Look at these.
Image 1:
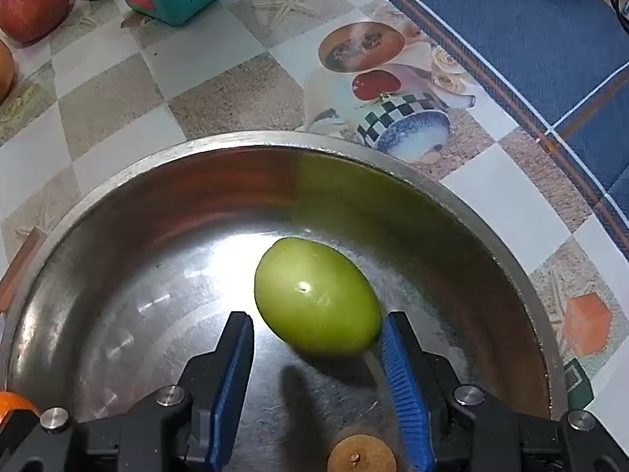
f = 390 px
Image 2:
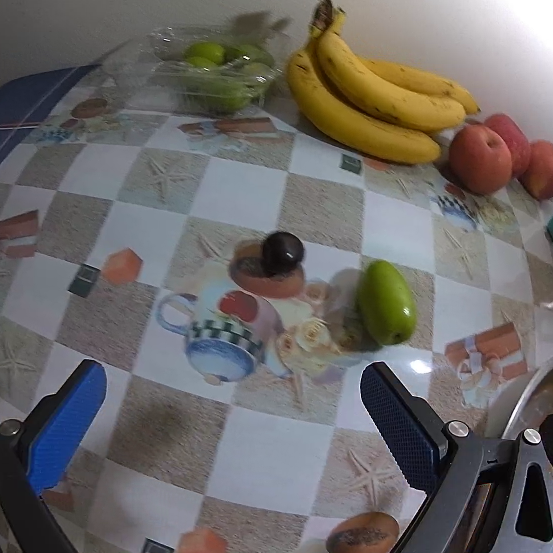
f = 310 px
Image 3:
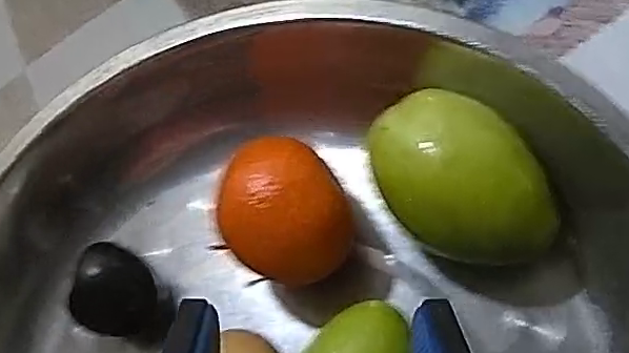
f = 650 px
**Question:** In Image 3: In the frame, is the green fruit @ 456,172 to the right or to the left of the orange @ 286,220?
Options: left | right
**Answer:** right

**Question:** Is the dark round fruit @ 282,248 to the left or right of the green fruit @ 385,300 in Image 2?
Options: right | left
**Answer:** left

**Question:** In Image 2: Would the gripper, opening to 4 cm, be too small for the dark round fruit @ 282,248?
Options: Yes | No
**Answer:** No

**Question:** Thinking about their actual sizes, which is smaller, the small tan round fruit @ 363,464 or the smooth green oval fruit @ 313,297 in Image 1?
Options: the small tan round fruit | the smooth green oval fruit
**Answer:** the small tan round fruit

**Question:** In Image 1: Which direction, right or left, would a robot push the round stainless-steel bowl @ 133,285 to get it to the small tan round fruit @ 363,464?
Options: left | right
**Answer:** right

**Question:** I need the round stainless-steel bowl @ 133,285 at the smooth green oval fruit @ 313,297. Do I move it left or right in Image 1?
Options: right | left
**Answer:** right

